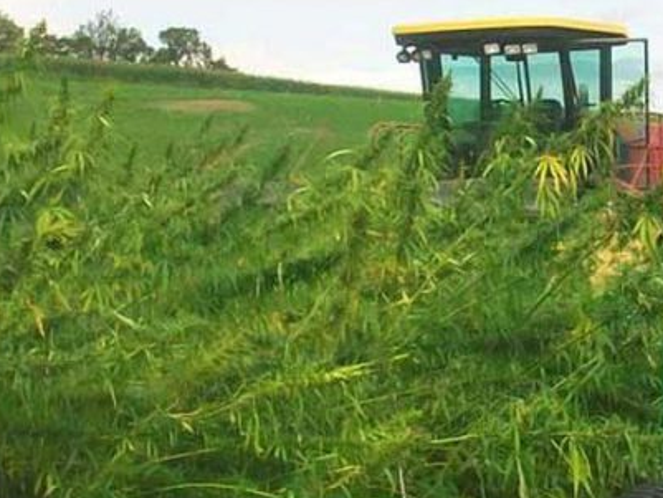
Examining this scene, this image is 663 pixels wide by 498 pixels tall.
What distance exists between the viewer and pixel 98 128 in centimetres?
643

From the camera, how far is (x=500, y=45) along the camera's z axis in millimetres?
17829

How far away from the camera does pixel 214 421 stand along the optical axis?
522 cm

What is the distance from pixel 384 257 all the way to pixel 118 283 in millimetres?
1008

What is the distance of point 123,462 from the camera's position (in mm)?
4972

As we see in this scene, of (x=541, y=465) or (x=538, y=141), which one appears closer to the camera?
(x=541, y=465)

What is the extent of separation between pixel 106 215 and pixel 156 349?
3.69 ft

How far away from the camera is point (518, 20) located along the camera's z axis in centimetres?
1783

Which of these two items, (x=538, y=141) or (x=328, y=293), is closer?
(x=328, y=293)

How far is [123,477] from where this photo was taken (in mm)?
5018

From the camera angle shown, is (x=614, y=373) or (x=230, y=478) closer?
(x=230, y=478)

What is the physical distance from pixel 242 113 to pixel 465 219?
1419 inches

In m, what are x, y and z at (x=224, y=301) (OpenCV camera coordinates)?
(-0.33, 0.16, 6.08)

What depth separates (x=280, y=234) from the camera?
6481mm

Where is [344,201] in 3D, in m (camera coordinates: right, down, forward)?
(0.05, -0.16, 6.75)

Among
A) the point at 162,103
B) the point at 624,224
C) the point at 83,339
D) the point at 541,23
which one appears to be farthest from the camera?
the point at 162,103

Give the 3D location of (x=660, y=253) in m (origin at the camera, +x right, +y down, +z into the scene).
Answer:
(1.29, 0.02, 7.69)

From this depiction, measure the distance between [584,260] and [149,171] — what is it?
1.65m

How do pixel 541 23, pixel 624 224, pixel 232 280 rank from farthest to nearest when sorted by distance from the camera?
pixel 541 23 > pixel 624 224 > pixel 232 280

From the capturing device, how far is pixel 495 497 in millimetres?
6592

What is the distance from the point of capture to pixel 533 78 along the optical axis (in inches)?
704

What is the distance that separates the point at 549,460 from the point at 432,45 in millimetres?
11490

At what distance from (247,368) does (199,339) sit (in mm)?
232
